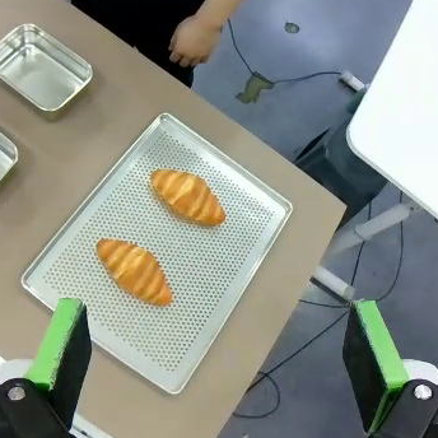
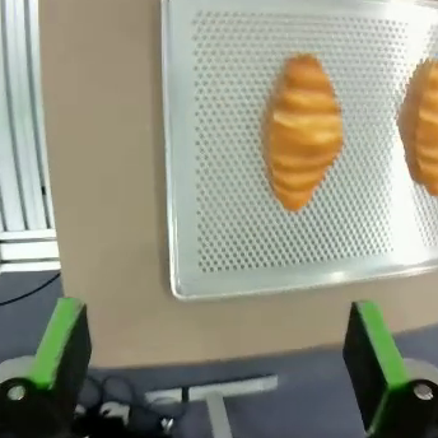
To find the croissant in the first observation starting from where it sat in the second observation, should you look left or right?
Left.

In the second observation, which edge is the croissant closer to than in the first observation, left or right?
Right.

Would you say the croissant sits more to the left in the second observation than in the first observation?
No.

